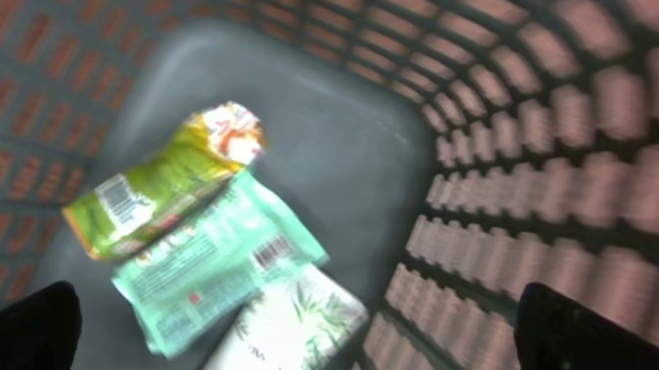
Q: Should the gripper move right or left so that it ends up farther from the teal packet?
A: right
Q: Would advancing the gripper 7.1 centimeters along its pointing direction carry the fingertips beyond the point level with the teal packet?
A: no
Q: What camera-frame translation would place the barcode near x=277, y=249 exactly where the teal packet near x=245, y=246 is (left/right, up/down, forward/back)? I need it in centimeters. Use signs: + is left and up and forward.
A: (+2.2, +0.3, -0.4)
